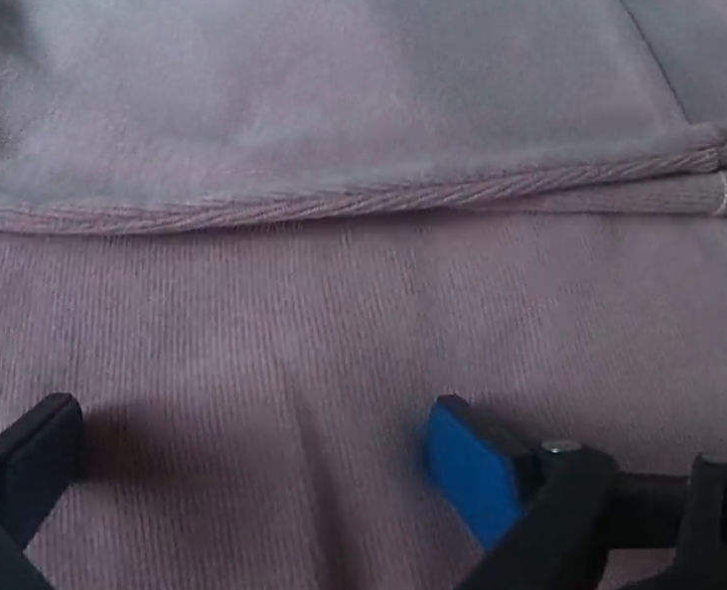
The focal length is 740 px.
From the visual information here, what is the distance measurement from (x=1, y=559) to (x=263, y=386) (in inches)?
3.65

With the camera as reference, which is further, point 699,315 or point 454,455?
point 699,315

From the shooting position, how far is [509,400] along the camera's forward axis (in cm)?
16.1

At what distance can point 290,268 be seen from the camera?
0.596 ft

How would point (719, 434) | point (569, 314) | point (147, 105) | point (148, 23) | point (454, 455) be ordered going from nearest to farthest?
point (454, 455) < point (719, 434) < point (569, 314) < point (147, 105) < point (148, 23)

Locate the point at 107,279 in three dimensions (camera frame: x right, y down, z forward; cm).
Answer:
(-6.3, -0.3, 17.5)

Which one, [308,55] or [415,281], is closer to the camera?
[415,281]

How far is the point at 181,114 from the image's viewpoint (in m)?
0.215

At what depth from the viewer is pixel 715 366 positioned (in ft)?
0.556

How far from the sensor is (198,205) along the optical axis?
7.06 inches

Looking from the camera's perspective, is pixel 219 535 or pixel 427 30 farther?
pixel 427 30

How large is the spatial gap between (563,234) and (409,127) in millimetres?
53

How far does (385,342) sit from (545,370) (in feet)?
0.124

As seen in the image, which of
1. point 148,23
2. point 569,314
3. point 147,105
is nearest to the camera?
point 569,314

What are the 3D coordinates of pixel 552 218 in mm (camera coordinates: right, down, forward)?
(52, -20, 199)

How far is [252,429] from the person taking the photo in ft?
0.501

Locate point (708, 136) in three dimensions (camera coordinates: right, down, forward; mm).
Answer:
(104, -44, 200)

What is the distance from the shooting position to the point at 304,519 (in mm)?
141

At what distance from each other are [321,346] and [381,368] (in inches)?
0.58

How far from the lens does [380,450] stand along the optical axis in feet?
0.498

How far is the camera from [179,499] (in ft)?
0.464

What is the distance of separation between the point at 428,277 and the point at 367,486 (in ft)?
0.190

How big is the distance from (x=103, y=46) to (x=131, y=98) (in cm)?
3.7
